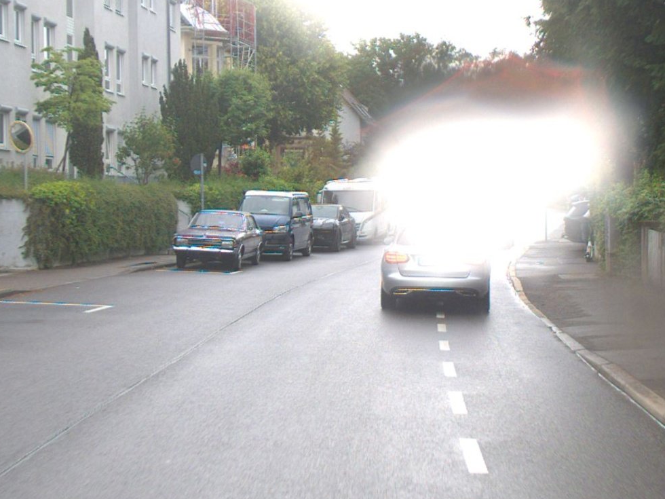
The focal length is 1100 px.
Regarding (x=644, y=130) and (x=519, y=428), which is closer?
(x=519, y=428)

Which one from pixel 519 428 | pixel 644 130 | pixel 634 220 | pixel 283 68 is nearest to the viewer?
pixel 519 428

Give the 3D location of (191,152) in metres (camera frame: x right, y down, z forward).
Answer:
(-5.16, -3.38, 40.19)

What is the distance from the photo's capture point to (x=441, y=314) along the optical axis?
16681 mm

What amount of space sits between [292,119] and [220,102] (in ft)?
70.2

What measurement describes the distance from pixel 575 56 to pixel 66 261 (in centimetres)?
1729

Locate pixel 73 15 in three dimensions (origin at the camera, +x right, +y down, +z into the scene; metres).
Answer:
(-8.88, -7.62, 37.55)

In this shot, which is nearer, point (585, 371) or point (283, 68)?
point (585, 371)

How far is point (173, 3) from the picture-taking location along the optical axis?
46.4m

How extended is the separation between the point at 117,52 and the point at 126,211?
468 inches

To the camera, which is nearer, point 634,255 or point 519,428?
point 519,428

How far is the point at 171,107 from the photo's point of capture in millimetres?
40244

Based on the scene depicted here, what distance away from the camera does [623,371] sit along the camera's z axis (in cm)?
1056

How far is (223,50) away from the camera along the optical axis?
55227mm

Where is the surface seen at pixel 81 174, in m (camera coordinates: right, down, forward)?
(-7.16, -2.06, 31.45)

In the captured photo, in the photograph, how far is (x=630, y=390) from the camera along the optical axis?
9.71 meters

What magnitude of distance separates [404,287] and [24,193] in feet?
39.0

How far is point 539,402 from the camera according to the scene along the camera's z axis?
930cm

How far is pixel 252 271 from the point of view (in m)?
27.9

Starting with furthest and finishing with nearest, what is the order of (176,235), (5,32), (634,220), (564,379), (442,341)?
1. (176,235)
2. (5,32)
3. (634,220)
4. (442,341)
5. (564,379)

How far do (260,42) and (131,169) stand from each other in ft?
82.1

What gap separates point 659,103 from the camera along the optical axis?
1096cm

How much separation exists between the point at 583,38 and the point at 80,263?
60.4 ft
